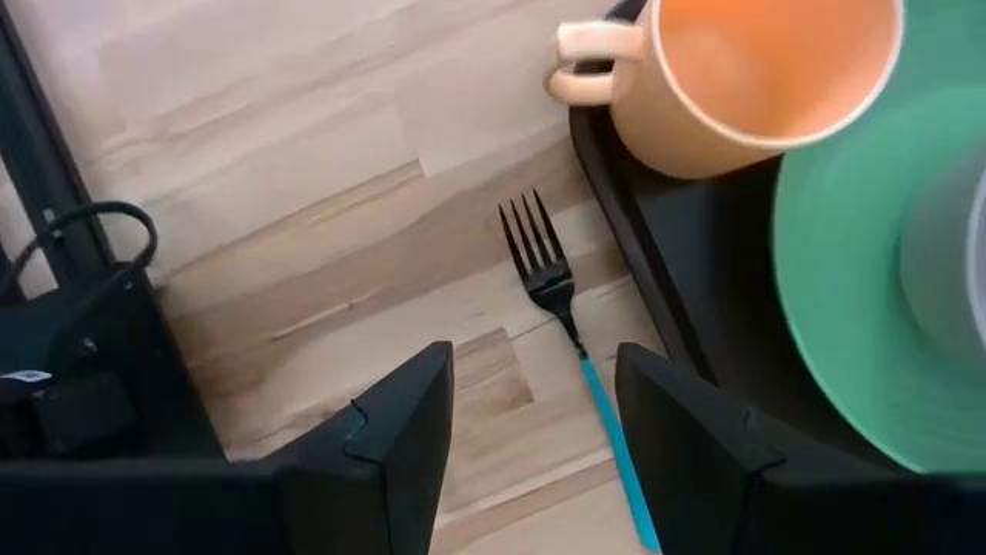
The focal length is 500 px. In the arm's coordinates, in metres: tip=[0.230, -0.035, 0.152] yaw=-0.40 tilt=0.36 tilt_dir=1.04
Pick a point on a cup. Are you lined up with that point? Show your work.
Cup: at (744, 77)
Where the gripper would land: (502, 319)
Offset right in the picture: about 0.120 m
Offset up in the picture: about 0.120 m
Picture right, in the arm's axes = (cos(yaw), sin(yaw)) = (cos(-0.40), sin(-0.40)) = (0.921, -0.389)
Picture up, in the arm's axes = (-sin(yaw), cos(yaw)) = (0.389, 0.921)
Move = offset right * picture right + offset up * picture up = 0.120 * (0.921, -0.389) + 0.120 * (0.389, 0.921) = (0.157, 0.064) m
Target = tip + move = (0.230, -0.035) + (0.157, 0.064) = (0.387, 0.029) m
Length of the move = sqrt(0.157^2 + 0.064^2) = 0.170 m
Lined up (within 0.02 m)? 0.170 >= 0.02, so no
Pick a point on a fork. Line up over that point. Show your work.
Fork: at (546, 272)
Where the gripper would land: (502, 319)
Offset right in the picture: about 0.023 m
Offset up in the picture: about 0.025 m
Picture right, in the arm's axes = (cos(yaw), sin(yaw)) = (cos(-0.40), sin(-0.40)) = (0.921, -0.389)
Picture up, in the arm's axes = (-sin(yaw), cos(yaw)) = (0.389, 0.921)
Move = offset right * picture right + offset up * picture up = 0.023 * (0.921, -0.389) + 0.025 * (0.389, 0.921) = (0.031, 0.014) m
Target = tip + move = (0.230, -0.035) + (0.031, 0.014) = (0.261, -0.021) m
Length of the move = sqrt(0.031^2 + 0.014^2) = 0.034 m
Lined up before the move (within 0.02 m)? 0.034 >= 0.02, so no
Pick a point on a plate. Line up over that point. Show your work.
Plate: at (902, 390)
Where the gripper would land: (502, 319)
Offset right in the picture: about 0.215 m
Offset up in the picture: about -0.039 m
Picture right, in the arm's axes = (cos(yaw), sin(yaw)) = (cos(-0.40), sin(-0.40)) = (0.921, -0.389)
Picture up, in the arm's axes = (-sin(yaw), cos(yaw)) = (0.389, 0.921)
Move = offset right * picture right + offset up * picture up = 0.215 * (0.921, -0.389) + (-0.039) * (0.389, 0.921) = (0.183, -0.120) m
Target = tip + move = (0.230, -0.035) + (0.183, -0.120) = (0.413, -0.155) m
Length of the move = sqrt(0.183^2 + (-0.120)^2) = 0.219 m
Lined up before the move (within 0.02 m)? 0.219 >= 0.02, so no
